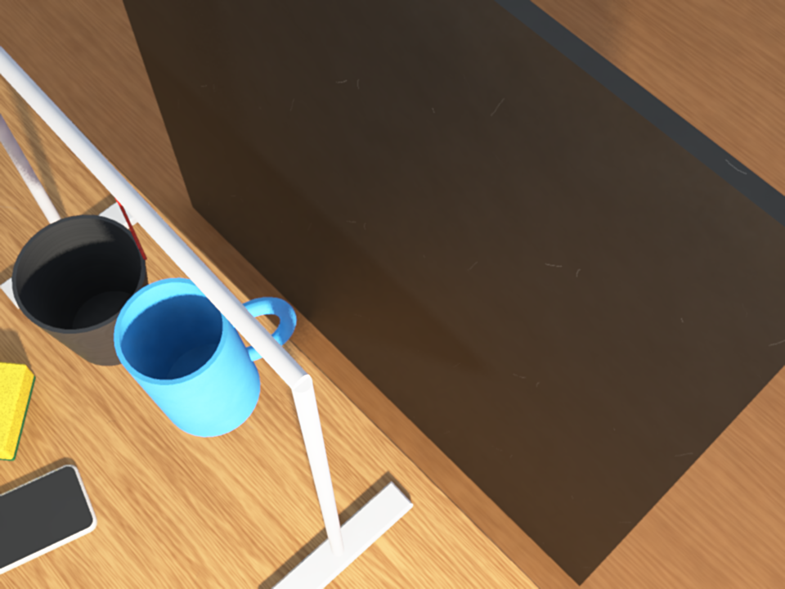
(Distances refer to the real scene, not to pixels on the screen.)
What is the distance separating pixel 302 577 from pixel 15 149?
0.458m

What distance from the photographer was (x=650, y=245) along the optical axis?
2.874 feet

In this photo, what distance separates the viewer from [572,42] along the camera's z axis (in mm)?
796

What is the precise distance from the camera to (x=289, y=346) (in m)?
1.066

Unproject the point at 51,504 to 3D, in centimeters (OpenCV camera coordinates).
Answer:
(-32.1, 19.7, 98.9)

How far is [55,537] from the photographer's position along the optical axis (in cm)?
97.5

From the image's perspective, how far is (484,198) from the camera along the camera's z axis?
3.462 feet

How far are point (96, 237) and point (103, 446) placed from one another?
32.9 centimetres

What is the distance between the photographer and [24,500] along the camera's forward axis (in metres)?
0.990

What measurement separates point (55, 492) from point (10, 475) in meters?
0.052

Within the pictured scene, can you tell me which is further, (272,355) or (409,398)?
(409,398)

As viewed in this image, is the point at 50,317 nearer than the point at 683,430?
Yes

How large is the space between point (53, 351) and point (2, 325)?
0.063 meters

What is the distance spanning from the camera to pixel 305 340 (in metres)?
1.947

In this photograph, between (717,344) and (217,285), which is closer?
(217,285)

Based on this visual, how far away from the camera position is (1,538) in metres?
0.975

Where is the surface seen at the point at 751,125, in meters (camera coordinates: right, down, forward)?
(0.733, -0.345, 2.151)

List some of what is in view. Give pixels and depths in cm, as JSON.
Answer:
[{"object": "cup", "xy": [79, 282], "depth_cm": 79.5}]
